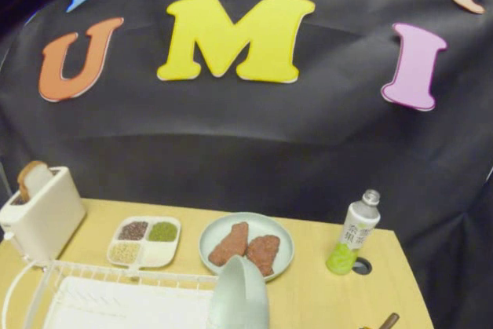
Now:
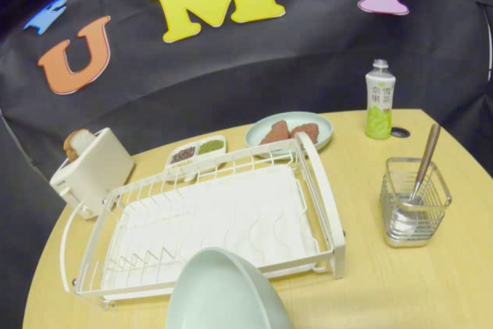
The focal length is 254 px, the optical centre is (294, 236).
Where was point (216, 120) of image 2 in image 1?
[181, 189]
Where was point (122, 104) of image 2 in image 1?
[93, 137]
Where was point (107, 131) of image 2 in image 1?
[65, 171]
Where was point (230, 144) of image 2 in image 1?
[182, 240]
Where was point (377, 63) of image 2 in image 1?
[367, 196]
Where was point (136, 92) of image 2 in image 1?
[111, 130]
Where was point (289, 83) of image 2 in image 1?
[267, 172]
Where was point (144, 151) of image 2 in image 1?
[100, 200]
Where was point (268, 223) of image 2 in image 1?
out of view
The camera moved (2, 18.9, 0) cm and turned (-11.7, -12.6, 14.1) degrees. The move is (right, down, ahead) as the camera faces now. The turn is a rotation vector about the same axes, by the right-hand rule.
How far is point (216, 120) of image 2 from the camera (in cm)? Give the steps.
Match in image 1: (181, 189)
Lens distortion: too large to triangulate
Depth ≈ 67.2 cm
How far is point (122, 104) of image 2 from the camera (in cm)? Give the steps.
Match in image 1: (93, 137)
Lens distortion: too large to triangulate
Depth ≈ 53.7 cm
